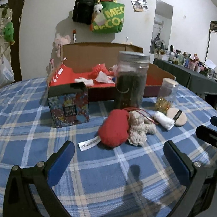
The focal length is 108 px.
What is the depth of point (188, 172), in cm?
5.5
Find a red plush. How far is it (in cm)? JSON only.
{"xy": [115, 129], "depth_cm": 15.5}
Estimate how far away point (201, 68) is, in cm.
117.5
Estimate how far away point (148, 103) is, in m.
0.28
